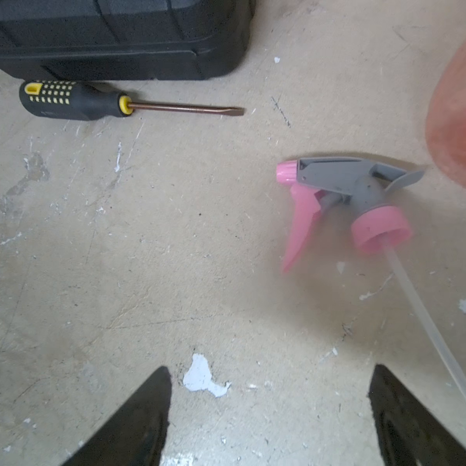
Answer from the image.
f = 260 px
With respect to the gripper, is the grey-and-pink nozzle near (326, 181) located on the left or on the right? Pretty sure it's right.
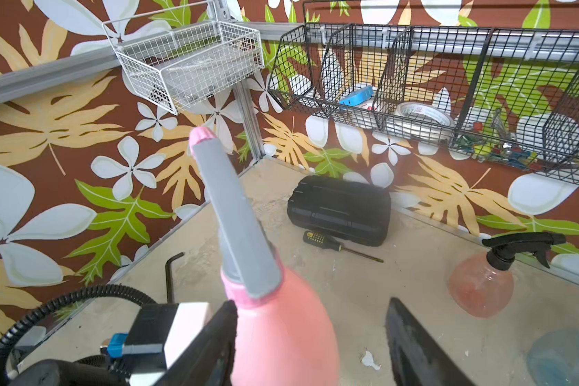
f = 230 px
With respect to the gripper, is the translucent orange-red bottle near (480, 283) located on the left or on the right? Pretty sure it's right.
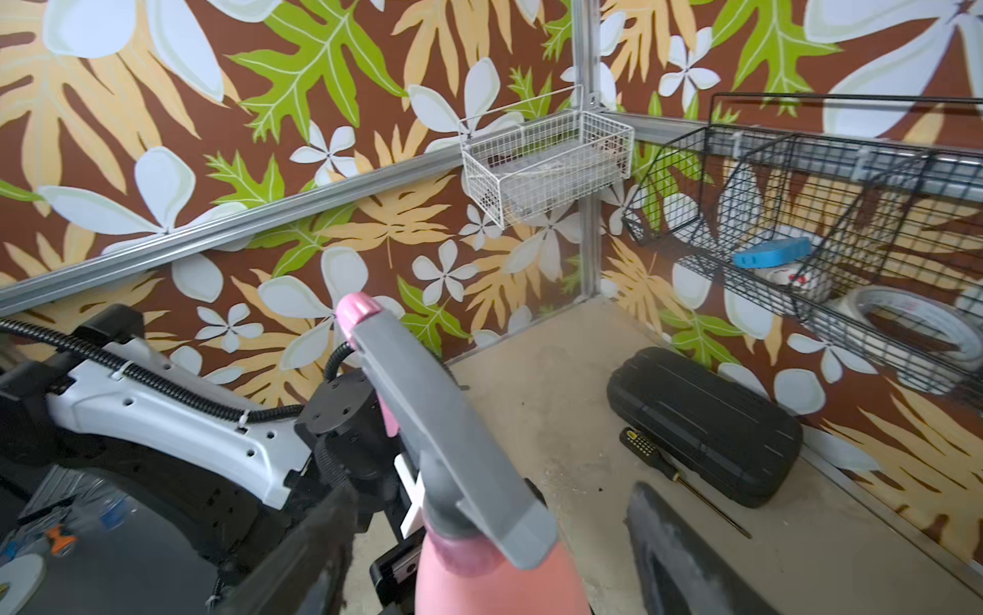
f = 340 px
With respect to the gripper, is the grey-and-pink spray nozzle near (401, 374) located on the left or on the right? Pretty sure it's left.
